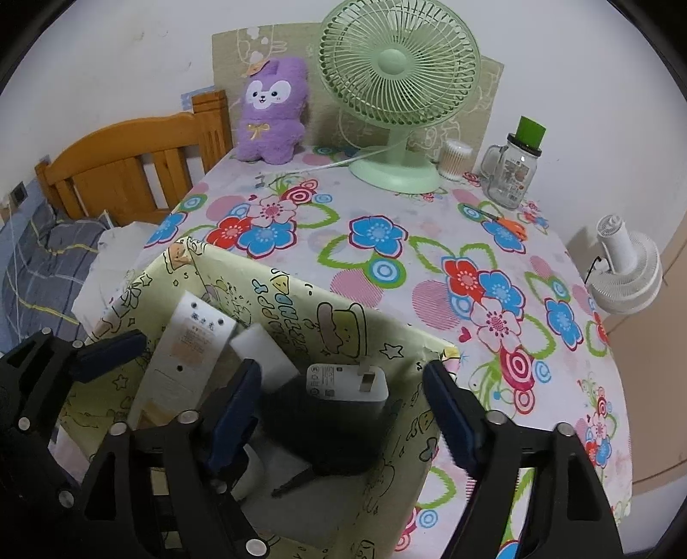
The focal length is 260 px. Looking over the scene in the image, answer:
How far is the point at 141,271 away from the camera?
267 mm

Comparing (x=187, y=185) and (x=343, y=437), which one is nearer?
(x=343, y=437)

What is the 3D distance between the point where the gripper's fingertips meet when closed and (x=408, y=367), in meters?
0.043

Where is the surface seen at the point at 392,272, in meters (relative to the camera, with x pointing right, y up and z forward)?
(0.058, 0.025, 0.295)

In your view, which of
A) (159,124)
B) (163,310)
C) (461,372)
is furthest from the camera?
(159,124)

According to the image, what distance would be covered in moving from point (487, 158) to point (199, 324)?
580 millimetres

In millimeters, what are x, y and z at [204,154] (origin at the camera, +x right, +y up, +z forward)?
(-318, 324, 490)

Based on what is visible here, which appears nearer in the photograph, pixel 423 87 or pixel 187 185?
pixel 423 87

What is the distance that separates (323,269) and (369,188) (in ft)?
0.658

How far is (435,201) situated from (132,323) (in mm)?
438

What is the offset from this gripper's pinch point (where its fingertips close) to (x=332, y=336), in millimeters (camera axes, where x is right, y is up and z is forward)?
(-7, 11, 29)

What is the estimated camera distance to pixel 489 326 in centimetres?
25.8

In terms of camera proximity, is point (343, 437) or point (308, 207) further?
point (308, 207)

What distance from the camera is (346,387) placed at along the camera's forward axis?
0.143 m

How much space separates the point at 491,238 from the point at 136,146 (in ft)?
2.725

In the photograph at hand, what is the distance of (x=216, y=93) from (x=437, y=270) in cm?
53.9

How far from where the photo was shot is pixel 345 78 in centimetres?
26.3

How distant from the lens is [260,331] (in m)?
0.170

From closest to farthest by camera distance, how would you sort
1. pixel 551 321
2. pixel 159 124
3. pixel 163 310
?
pixel 163 310, pixel 551 321, pixel 159 124

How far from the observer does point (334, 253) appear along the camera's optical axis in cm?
30.6

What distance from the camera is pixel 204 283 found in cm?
18.7

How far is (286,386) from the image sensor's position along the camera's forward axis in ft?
0.508

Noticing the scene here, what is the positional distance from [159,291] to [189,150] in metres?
0.569

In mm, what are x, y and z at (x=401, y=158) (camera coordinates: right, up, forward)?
(109, 245, 425)

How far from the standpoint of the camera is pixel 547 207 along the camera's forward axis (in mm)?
546

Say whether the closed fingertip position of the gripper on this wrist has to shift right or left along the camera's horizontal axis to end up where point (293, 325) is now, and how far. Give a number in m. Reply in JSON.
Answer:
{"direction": "left", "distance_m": 0.032}

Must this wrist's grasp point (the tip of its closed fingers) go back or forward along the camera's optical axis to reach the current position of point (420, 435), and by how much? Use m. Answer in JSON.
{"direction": "back", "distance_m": 0.023}
